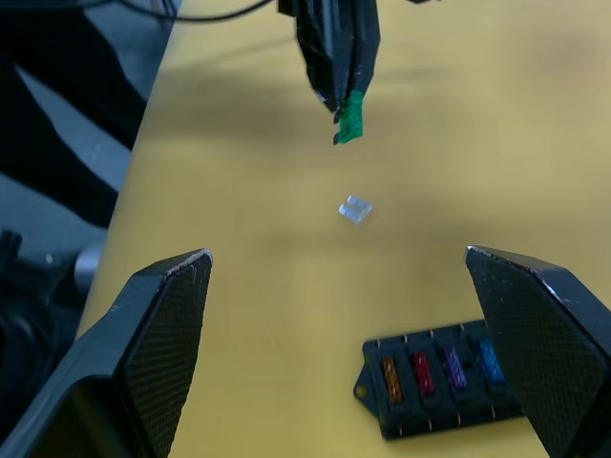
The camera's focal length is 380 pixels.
- nearer to lens (the fuse box at (440, 377) / pixel (574, 403)): Pixel (574, 403)
- measured depth of pixel (492, 402): 0.17 meters
- pixel (396, 370) distance from viewpoint: 0.18 meters
- nearer to lens (pixel (117, 243) / pixel (586, 294)): Pixel (586, 294)
- pixel (595, 315) depth: 0.06 meters
